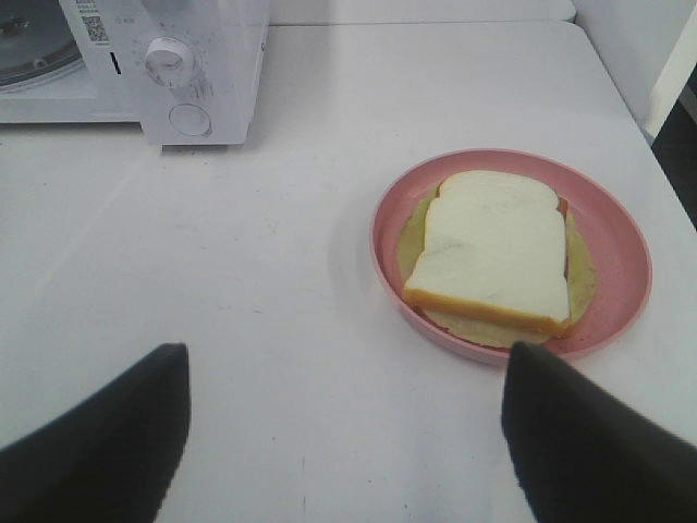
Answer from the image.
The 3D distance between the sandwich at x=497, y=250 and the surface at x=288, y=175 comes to 8.6 inches.
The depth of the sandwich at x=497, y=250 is 15.4 inches.
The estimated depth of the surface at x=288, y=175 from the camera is 20.3 inches.
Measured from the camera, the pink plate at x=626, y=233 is 17.1 inches away.
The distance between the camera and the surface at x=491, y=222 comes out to 16.0 inches.
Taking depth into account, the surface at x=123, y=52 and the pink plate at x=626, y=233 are 16.8 inches apart.
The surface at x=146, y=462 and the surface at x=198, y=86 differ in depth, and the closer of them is the surface at x=146, y=462.
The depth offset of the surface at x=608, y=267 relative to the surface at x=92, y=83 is -3.2 inches.
